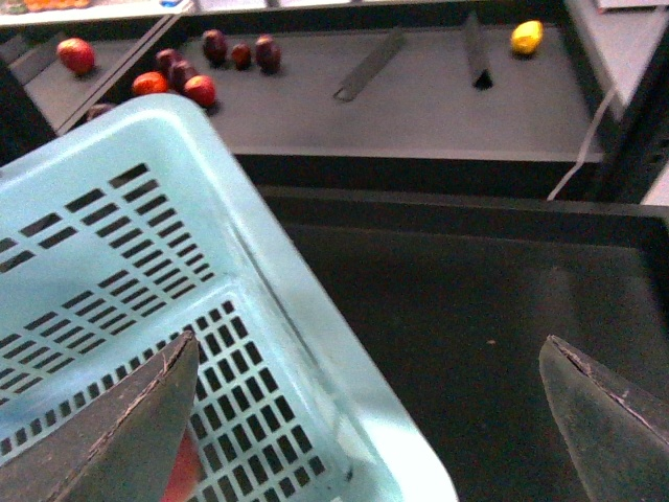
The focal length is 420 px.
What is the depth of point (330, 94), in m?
1.035
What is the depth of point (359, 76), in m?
1.054
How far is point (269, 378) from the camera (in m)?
0.369
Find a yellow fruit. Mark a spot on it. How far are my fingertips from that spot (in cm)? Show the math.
Where the fingertips would meet: at (367, 349), depth ≈ 10.0 cm
Yellow fruit: at (528, 36), depth ≈ 102.2 cm
Forward = object depth − fingertip depth = 102.2 − 10.0 = 92.2 cm
Right of the fingertips ≈ 47.2 cm
Down from the fingertips ≈ -56.8 cm
Straight-line distance = √(forward² + right² + down²) = √(92.2² + 47.2² + (-56.8)²) = 118.1 cm
